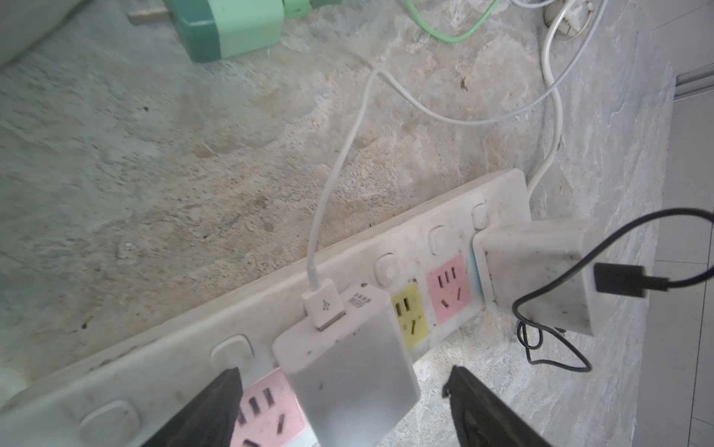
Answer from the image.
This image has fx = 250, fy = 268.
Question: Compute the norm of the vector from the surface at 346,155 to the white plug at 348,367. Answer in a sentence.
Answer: The surface at 346,155 and the white plug at 348,367 sit about 4.2 inches from each other.

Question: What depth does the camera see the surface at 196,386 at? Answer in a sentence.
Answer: In camera coordinates, the surface at 196,386 has a depth of 3.7 inches.

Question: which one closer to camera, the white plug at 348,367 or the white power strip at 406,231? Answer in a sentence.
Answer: Measured from the camera, the closer of the white plug at 348,367 and the white power strip at 406,231 is the white plug.

